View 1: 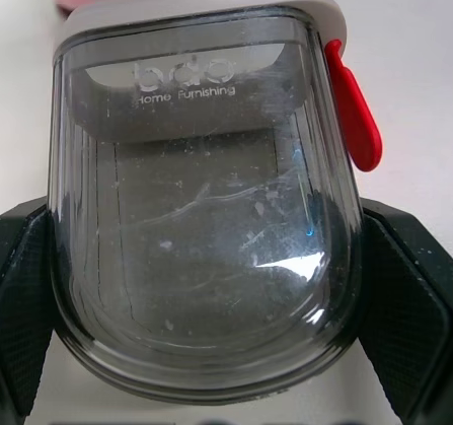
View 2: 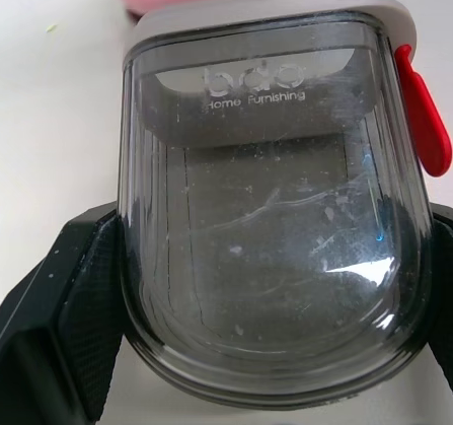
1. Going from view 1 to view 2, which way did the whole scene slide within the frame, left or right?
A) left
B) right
B) right
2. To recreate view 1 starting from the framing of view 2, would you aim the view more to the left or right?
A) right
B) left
A) right
